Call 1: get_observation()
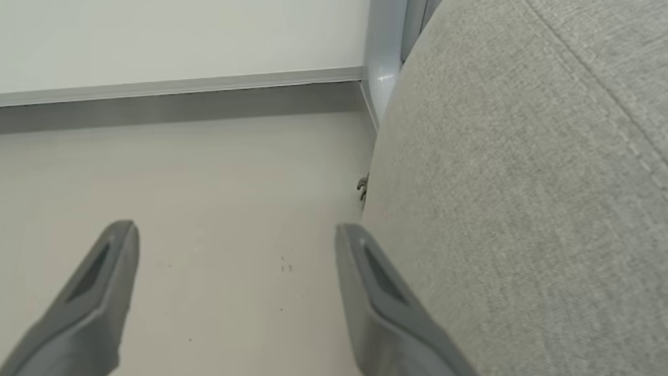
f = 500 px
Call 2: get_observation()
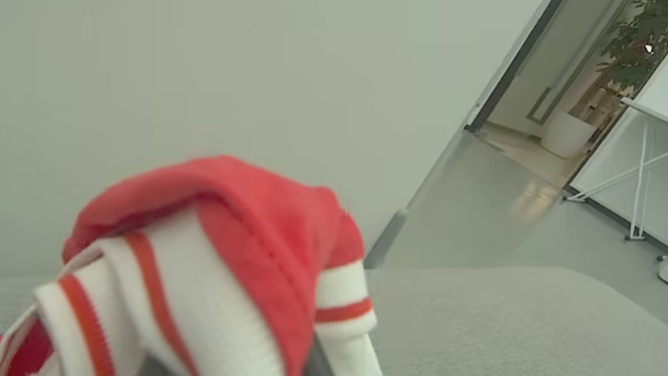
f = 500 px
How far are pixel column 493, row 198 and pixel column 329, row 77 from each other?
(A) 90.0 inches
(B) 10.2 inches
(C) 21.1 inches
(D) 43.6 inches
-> (A)
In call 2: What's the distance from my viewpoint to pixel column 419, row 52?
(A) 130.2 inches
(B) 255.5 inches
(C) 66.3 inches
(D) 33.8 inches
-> (D)
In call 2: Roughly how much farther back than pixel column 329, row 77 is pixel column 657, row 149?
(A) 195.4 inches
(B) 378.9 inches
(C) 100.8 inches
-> (C)
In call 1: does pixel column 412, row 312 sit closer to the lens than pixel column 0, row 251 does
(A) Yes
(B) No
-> (A)
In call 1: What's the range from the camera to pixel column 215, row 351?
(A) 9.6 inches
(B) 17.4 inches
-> (B)
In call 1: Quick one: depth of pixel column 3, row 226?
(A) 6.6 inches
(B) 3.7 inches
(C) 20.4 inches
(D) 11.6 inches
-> (C)
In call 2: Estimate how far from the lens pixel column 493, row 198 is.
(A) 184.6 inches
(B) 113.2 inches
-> (B)
